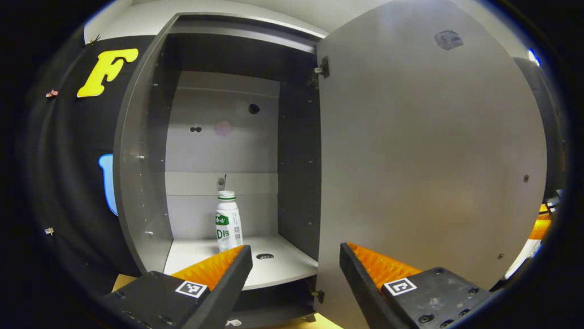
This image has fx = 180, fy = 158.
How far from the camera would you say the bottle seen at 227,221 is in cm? 35.7 cm or so.
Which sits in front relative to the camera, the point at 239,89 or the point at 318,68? The nearer one is the point at 318,68.
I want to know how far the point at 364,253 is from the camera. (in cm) 11.7 cm from the camera.
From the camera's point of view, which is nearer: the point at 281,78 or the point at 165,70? the point at 165,70
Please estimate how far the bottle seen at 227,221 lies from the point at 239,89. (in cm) That's roughly 46.9 cm.
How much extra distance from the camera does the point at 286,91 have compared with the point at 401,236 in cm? Approximately 34.8 cm.
